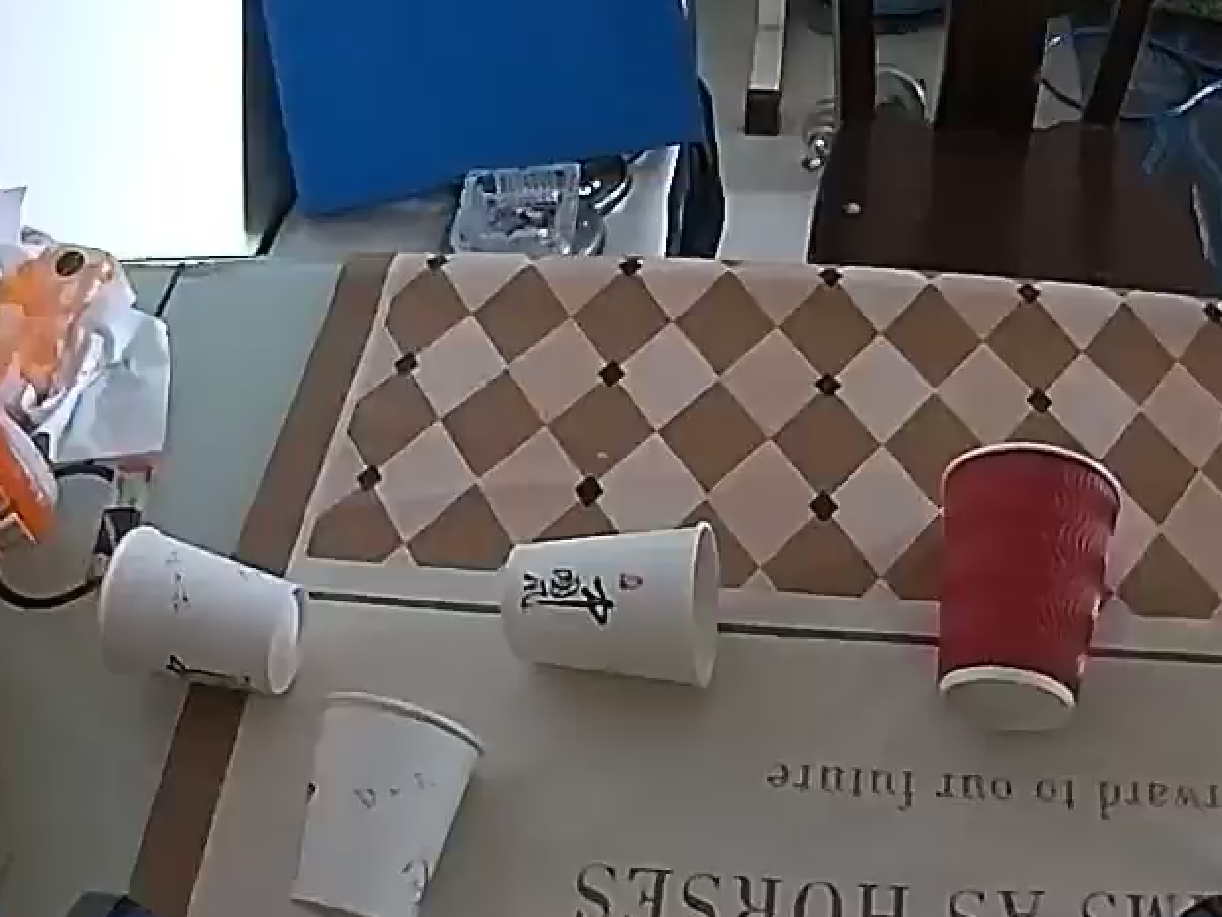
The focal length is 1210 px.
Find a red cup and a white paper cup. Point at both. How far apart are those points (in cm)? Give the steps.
Red cup: at (1018, 594), depth ≈ 50.8 cm
White paper cup: at (590, 604), depth ≈ 52.7 cm
Offset in the image plane ≈ 18.5 cm
Depth offset = 52.7 − 50.8 = 1.9 cm
Straight-line distance = √(offset in the image plane² + depth offset²) = √(18.5² + 1.9²) = 18.6 cm
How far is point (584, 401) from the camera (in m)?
0.67
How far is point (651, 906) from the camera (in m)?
0.51
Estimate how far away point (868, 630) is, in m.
0.58
